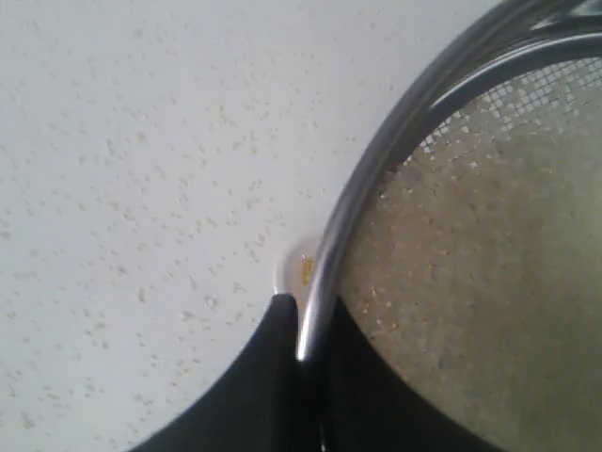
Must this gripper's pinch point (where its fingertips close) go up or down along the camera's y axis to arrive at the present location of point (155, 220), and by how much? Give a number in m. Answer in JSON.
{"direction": "up", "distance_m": 0.023}

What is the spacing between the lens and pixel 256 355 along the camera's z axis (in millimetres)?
86

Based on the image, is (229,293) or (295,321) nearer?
(295,321)

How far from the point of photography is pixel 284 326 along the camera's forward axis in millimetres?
97

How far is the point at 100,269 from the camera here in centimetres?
26.4

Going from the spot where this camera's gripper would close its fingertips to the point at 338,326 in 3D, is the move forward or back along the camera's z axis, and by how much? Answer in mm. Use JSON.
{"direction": "back", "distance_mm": 23}

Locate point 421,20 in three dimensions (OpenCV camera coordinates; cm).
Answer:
(8.3, -12.6, 31.8)

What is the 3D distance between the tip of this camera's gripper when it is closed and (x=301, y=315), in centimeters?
2.1

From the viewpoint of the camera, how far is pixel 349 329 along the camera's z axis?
0.315 feet

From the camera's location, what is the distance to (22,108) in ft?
0.929

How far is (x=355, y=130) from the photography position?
0.294 meters

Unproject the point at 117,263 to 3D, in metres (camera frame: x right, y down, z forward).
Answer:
(-0.104, 0.033, 0.265)

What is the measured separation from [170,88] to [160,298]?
12.9 centimetres

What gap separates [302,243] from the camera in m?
0.266

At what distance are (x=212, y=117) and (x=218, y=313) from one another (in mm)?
120

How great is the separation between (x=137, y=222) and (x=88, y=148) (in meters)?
0.055

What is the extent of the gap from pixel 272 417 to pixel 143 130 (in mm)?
249

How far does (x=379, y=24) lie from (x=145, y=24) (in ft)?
0.506

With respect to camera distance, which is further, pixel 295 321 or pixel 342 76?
pixel 342 76

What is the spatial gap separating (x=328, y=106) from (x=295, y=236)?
8.9 cm

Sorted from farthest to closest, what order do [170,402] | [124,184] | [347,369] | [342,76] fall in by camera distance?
[342,76], [124,184], [170,402], [347,369]

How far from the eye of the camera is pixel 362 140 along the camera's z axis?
0.960ft

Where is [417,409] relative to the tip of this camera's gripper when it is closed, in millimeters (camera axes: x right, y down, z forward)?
(16, -2, -51)

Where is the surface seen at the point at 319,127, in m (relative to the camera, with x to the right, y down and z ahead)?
(0.012, -0.049, 0.293)

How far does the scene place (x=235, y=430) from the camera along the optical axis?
63 mm

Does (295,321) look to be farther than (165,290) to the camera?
No

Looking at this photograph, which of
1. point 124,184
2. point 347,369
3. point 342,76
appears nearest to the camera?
point 347,369
